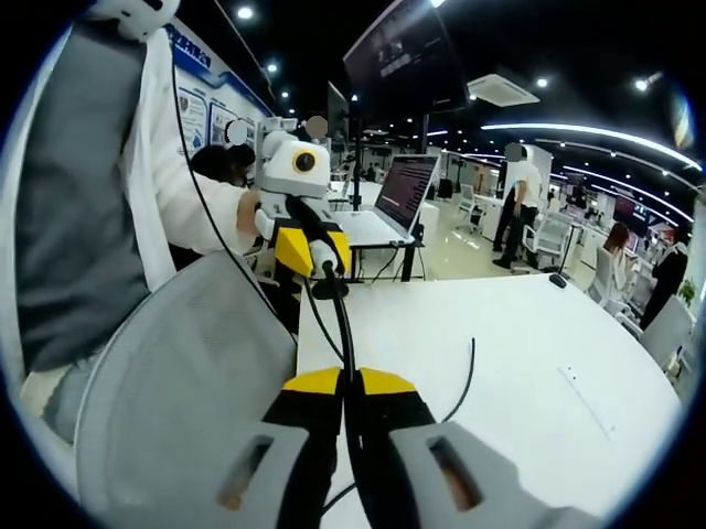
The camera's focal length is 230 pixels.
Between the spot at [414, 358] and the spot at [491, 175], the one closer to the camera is the spot at [414, 358].
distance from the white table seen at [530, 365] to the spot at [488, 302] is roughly 0.265 metres
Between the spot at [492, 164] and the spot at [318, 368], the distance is 5.951 metres.
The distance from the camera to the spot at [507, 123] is 3.284 metres.
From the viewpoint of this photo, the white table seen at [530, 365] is 0.371 metres away.
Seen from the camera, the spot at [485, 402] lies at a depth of 0.309 metres.
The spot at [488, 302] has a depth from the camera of 0.612 metres.
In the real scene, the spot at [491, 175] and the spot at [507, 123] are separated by 1.482 metres, point to point.
